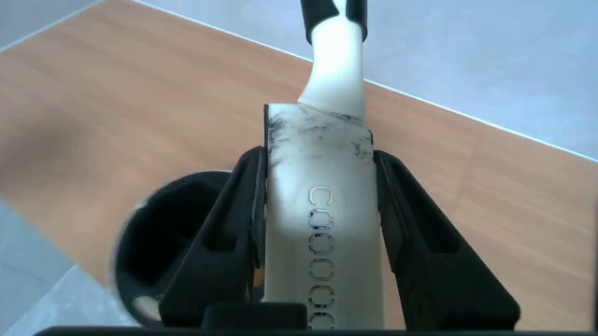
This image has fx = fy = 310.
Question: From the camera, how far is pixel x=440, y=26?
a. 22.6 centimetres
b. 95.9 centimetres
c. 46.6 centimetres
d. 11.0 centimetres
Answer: c

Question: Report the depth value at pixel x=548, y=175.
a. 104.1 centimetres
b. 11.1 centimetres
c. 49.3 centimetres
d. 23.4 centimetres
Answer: c

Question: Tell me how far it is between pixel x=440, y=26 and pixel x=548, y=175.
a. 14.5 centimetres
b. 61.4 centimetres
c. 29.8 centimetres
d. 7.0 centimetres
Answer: c

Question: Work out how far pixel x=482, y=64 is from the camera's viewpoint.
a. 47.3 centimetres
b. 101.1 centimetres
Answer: a

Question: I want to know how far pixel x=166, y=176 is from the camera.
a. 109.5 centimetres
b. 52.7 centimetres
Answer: b

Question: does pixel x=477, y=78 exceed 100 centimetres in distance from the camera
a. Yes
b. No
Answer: b

